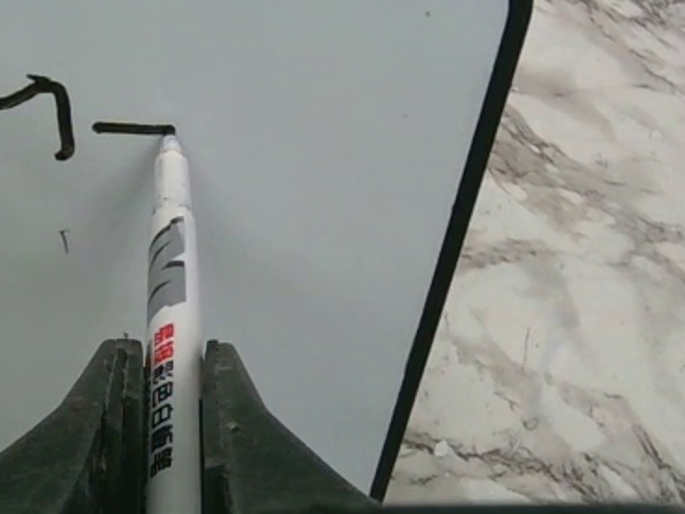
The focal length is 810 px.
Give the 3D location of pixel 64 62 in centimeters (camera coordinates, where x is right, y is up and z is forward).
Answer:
(-6.4, 4.5, 17.8)

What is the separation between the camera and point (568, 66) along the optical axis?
455 millimetres

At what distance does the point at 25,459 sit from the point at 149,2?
0.400 feet

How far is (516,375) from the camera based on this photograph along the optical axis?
375 millimetres

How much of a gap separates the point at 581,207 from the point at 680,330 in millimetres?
73

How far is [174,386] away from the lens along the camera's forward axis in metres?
0.13

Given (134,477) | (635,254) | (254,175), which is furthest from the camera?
(635,254)

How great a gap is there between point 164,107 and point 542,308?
24.9 centimetres

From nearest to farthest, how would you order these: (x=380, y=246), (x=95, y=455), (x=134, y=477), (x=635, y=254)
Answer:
(x=95, y=455) < (x=134, y=477) < (x=380, y=246) < (x=635, y=254)

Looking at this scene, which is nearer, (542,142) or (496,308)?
(496,308)

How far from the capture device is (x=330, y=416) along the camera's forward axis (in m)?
0.25

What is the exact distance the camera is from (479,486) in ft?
1.15

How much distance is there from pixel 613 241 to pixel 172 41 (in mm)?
294

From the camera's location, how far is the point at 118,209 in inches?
7.93

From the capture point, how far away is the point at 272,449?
9.2 cm

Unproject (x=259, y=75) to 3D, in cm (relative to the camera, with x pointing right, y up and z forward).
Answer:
(-2.0, 4.4, 19.3)

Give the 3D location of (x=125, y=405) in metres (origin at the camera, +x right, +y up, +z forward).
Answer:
(-0.030, -0.021, 0.109)

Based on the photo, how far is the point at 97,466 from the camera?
0.09 m

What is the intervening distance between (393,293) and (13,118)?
115 millimetres

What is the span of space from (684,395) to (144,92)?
30.9 centimetres

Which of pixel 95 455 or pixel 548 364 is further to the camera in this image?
pixel 548 364

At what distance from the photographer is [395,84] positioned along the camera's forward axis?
20.4 cm

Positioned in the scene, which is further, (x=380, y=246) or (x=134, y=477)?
(x=380, y=246)
